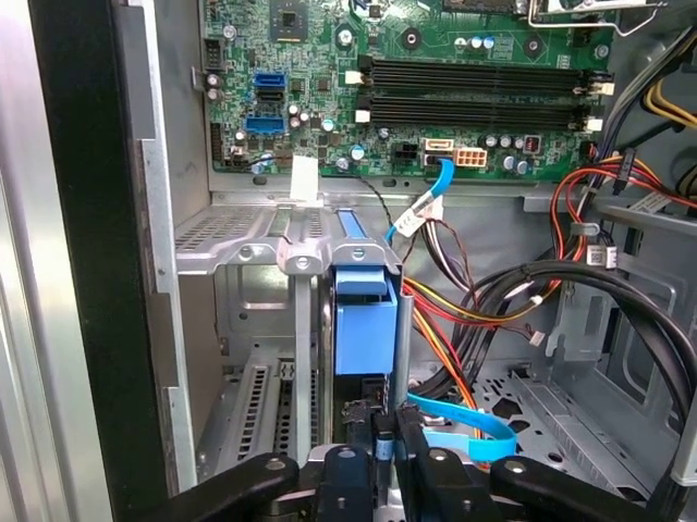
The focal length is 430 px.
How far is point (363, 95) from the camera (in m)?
0.254
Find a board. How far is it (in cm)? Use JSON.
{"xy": [301, 46], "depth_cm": 25.6}
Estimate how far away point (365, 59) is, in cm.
24.0
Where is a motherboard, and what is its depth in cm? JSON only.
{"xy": [378, 87], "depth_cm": 25.9}
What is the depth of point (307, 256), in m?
0.143
